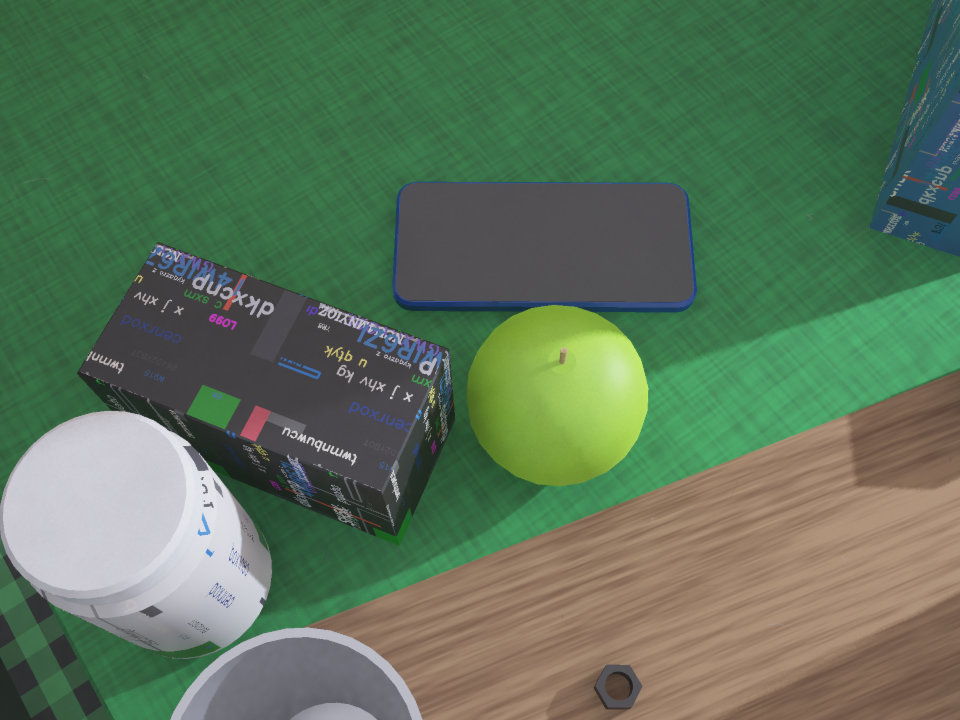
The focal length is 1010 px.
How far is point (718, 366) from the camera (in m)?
0.461
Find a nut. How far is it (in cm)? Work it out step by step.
Position in the image: (630, 678)
Edge pixels: (606, 708), (629, 665)
Span in pixels = √((629 − 606)² + (708 − 665)²) = 49 px
Actual span ≈ 1.9 cm
Depth = focal length × actual span / span in pixels = 1010 × 1.9 / 49 = 39.2 cm
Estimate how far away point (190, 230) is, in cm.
49.3
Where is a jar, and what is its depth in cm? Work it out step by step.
Position in the image: (135, 535)
Edge pixels: (66, 610), (209, 467)
Span in pixels = √((209 − 66)² + (610 − 467)²) = 202 px
Actual span ≈ 6.2 cm
Depth = focal length × actual span / span in pixels = 1010 × 6.2 / 202 = 31.0 cm
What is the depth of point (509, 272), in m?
0.473
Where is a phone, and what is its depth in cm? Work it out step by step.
Position in the image: (543, 246)
Edge pixels: (394, 247), (692, 247)
Span in pixels = 692 − 394 = 298 px
Actual span ≈ 14.1 cm
Depth = focal length × actual span / span in pixels = 1010 × 14.1 / 298 = 47.8 cm
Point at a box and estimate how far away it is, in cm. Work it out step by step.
Position in the image: (279, 389)
Edge pixels: (109, 320), (439, 453)
Span in pixels = √((439 − 109)² + (453 − 320)²) = 356 px
Actual span ≈ 14.2 cm
Depth = focal length × actual span / span in pixels = 1010 × 14.2 / 356 = 40.3 cm
